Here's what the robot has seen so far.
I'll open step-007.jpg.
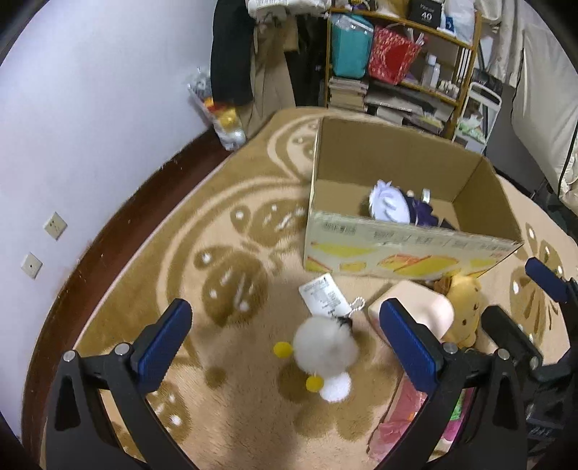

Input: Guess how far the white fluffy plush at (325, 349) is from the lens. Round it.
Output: 17 centimetres
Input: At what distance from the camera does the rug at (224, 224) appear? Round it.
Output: 30 centimetres
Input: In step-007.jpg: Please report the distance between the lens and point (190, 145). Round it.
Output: 106 centimetres
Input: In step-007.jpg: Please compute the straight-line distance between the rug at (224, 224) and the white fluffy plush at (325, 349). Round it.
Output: 21 centimetres
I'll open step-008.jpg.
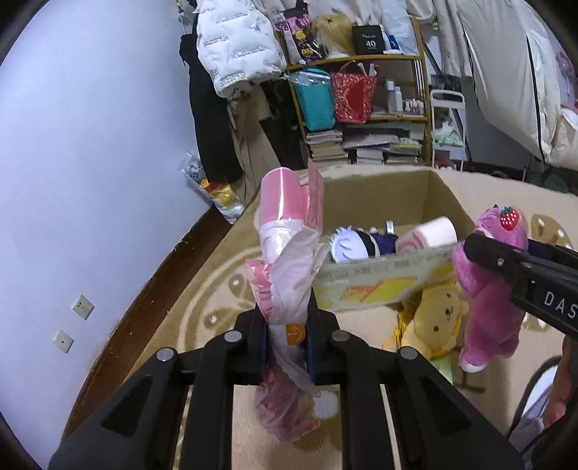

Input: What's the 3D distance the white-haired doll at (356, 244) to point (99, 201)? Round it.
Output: 101 centimetres
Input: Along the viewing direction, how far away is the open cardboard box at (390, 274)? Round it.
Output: 21 centimetres
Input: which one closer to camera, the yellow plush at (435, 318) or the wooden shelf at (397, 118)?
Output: the yellow plush
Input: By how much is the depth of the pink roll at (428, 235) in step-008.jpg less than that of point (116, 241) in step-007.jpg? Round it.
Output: 63 centimetres
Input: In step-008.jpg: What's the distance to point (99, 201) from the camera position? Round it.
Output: 71 centimetres
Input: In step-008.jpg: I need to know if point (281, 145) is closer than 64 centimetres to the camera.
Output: no
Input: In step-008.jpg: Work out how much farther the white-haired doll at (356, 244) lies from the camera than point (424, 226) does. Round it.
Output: 7 centimetres
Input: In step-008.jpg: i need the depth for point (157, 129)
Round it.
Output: 92 centimetres
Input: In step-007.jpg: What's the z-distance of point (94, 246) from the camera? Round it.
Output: 72 centimetres
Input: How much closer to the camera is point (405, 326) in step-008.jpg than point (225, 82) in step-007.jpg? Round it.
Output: 57 centimetres
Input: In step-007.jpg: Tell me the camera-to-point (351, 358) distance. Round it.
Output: 16 centimetres
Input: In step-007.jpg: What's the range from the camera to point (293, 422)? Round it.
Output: 15 centimetres
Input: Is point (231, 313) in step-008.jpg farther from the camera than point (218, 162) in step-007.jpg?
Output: no
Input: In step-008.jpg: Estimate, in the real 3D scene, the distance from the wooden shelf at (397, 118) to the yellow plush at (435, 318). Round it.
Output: 105 centimetres
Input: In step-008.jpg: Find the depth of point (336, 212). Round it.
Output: 34 centimetres
